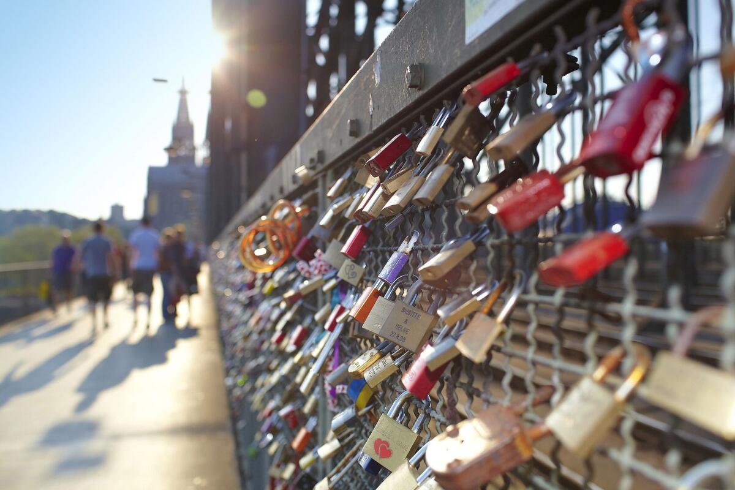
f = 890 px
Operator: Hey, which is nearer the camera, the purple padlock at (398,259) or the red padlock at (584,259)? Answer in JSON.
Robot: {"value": "red padlock"}
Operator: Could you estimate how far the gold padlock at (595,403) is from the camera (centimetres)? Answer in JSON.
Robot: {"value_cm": 41}
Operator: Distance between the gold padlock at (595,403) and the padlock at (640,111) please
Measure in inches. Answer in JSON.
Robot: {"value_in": 5}
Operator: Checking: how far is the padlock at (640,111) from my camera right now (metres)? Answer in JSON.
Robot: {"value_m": 0.39}
